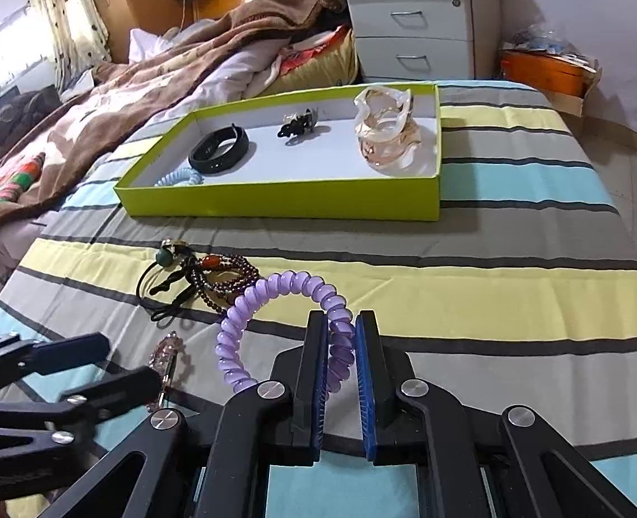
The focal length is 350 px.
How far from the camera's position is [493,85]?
1.058ft

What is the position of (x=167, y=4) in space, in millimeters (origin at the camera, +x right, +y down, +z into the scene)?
(-1022, -1624, 1635)

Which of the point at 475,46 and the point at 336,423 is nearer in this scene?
the point at 336,423

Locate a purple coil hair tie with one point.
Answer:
[261, 307]

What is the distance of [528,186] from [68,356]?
319mm

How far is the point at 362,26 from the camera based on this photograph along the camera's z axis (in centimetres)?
88.5

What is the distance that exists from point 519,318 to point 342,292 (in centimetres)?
9.5

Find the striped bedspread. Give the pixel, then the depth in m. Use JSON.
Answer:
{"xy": [508, 297], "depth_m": 0.157}

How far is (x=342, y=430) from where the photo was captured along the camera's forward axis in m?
0.14

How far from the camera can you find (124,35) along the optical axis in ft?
5.73

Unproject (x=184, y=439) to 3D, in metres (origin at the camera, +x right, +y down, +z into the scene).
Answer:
(-0.030, 0.040, 0.064)

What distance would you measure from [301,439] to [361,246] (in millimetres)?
149

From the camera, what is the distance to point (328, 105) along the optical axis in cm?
31.8

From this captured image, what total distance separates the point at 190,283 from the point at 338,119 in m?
0.22

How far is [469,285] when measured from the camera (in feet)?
0.55

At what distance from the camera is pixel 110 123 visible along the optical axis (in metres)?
0.71

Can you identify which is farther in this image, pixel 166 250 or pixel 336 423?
pixel 166 250

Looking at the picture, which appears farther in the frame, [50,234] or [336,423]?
[50,234]

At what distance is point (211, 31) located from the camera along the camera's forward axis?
3.757 feet
